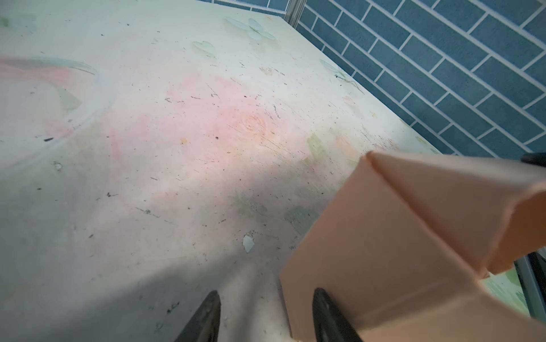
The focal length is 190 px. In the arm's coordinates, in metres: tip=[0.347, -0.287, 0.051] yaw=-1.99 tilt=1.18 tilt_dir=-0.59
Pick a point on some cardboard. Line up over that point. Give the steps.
Cardboard: at (423, 221)
Where the gripper would land: (240, 311)
Gap right in the image ~ 0.024 m
Gap up in the image ~ 0.008 m
Image right, in the arm's axes = (cos(yaw), sin(yaw)) = (cos(-1.99), sin(-1.99)) = (-0.407, -0.913)
Image up, in the arm's axes = (-sin(yaw), cos(yaw)) = (0.913, -0.407)
Move = gap right * image right + gap up * image up = 0.024 * (-0.407, -0.913) + 0.008 * (0.913, -0.407) = (-0.002, -0.025) m
New position = tip + move = (0.347, -0.287) + (-0.002, -0.025) = (0.345, -0.312) m
Length of the move = sqrt((-0.002)**2 + (-0.025)**2) = 0.025 m
Already lined up (within 0.02 m)? 0.025 >= 0.02, so no
